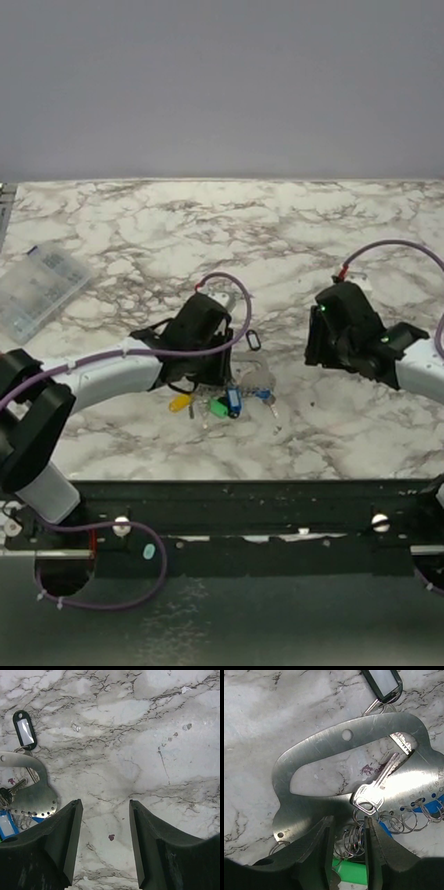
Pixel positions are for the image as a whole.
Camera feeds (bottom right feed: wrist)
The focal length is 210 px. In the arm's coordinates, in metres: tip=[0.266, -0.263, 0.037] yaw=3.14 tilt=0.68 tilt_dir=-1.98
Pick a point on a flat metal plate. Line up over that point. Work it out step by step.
Flat metal plate: at (319, 753)
Going straight down, the gripper lands at: (342, 812)
Gap right in the picture ≈ -0.015 m
Gap up in the picture ≈ 0.046 m
Picture right, in the arm's axes = (cos(yaw), sin(yaw)) = (cos(3.14), sin(3.14)) = (-1.000, 0.002)
Picture up, in the arm's axes = (-sin(yaw), cos(yaw)) = (-0.002, -1.000)
Move = gap right × picture right + gap up × picture up = -0.015 × (-1.000, 0.002) + 0.046 × (-0.002, -1.000) = (0.015, -0.046) m
Target = tip + move = (0.266, -0.263) + (0.015, -0.046) = (0.281, -0.309) m
Length of the move = √(0.015² + (-0.046)²) = 0.048 m
Lined up before moving (within 0.02 m)? 0.048 ≥ 0.02, so no
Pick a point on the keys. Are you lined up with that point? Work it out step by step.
Keys: at (374, 785)
Going straight down, the gripper lands at: (342, 812)
Gap right in the picture ≈ 0.026 m
Gap up in the picture ≈ 0.020 m
Picture right, in the arm's axes = (cos(yaw), sin(yaw)) = (cos(3.14), sin(3.14)) = (-1.000, 0.002)
Picture up, in the arm's axes = (-sin(yaw), cos(yaw)) = (-0.002, -1.000)
Move = gap right × picture right + gap up × picture up = 0.026 × (-1.000, 0.002) + 0.020 × (-0.002, -1.000) = (-0.026, -0.020) m
Target = tip + move = (0.266, -0.263) + (-0.026, -0.020) = (0.240, -0.283) m
Length of the move = √((-0.026)² + (-0.020)²) = 0.033 m
Lined up (within 0.02 m)? 0.033 ≥ 0.02, so no
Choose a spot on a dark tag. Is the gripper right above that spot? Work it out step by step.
Dark tag: at (379, 677)
Going straight down, the gripper lands at: (342, 812)
Gap right in the picture ≈ 0.028 m
Gap up in the picture ≈ 0.098 m
Picture right, in the arm's axes = (cos(yaw), sin(yaw)) = (cos(3.14), sin(3.14)) = (-1.000, 0.002)
Picture up, in the arm's axes = (-sin(yaw), cos(yaw)) = (-0.002, -1.000)
Move = gap right × picture right + gap up × picture up = 0.028 × (-1.000, 0.002) + 0.098 × (-0.002, -1.000) = (-0.028, -0.098) m
Target = tip + move = (0.266, -0.263) + (-0.028, -0.098) = (0.238, -0.361) m
Length of the move = √((-0.028)² + (-0.098)²) = 0.102 m
Lined up (within 0.02 m)? 0.102 ≥ 0.02, so no
